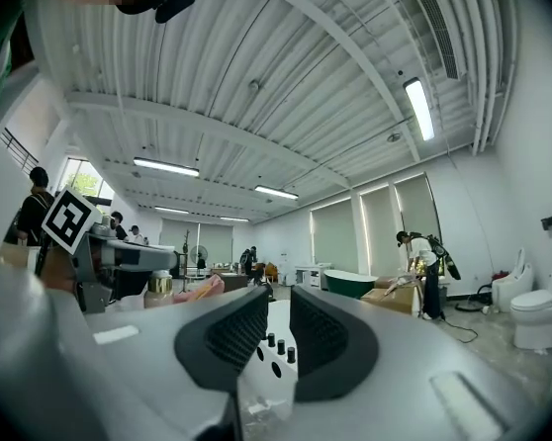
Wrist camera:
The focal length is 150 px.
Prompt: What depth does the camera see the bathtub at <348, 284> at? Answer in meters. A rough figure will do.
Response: About 2.8 metres.

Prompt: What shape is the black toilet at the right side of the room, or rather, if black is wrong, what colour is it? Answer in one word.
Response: White

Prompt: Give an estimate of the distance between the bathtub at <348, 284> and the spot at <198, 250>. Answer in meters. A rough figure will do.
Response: About 5.4 metres.

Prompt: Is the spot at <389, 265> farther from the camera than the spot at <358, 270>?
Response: No.

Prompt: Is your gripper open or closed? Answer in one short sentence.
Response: My gripper is open, with a gap between its two fingers.

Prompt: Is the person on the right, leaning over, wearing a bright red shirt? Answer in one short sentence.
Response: No, that person is wearing a white top.

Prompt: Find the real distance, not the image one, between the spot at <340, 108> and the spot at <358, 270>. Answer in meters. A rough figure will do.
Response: About 3.4 metres.

